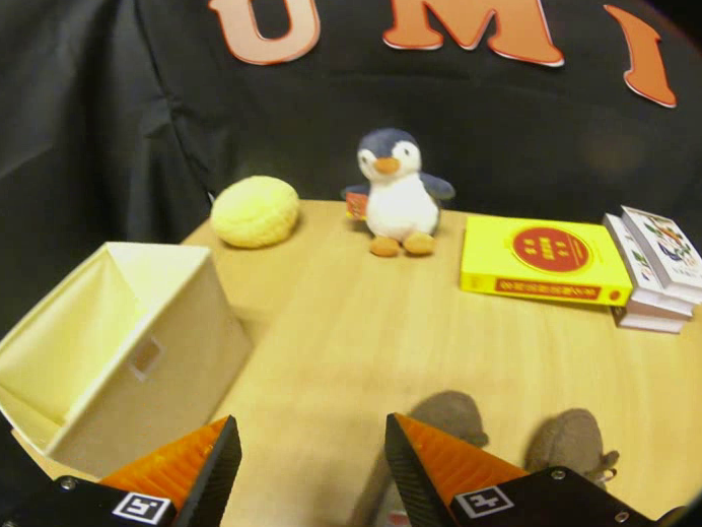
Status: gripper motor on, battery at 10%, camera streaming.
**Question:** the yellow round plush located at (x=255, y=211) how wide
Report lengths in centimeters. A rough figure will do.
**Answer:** About 16 centimetres.

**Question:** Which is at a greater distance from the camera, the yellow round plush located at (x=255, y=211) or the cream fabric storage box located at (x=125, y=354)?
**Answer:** The yellow round plush.

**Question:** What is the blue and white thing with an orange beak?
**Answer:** It is a soft toy penguin.

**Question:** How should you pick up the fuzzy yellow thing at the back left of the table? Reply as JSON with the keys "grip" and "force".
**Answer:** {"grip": "close the fingers around its rounded sides", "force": "gentle, since it looks soft"}

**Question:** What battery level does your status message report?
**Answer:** 10%

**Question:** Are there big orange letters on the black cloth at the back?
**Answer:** Yes, there are.

